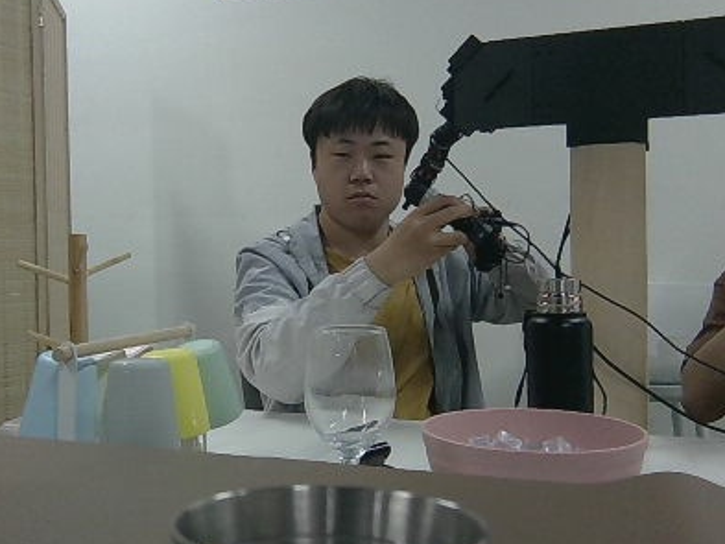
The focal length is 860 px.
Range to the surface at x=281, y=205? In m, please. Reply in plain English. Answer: The surface at x=281, y=205 sits about 2.67 m away.
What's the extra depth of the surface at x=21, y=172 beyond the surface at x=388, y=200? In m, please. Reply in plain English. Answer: It's 0.44 m farther away.
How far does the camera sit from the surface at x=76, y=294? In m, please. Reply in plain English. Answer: Around 1.11 m.
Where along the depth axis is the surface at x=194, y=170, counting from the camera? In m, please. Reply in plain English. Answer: Roughly 2.74 m.
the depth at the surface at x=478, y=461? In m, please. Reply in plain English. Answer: About 0.71 m.
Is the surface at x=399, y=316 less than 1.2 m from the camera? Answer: no
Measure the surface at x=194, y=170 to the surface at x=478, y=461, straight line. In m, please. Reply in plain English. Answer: 2.18 m or so.
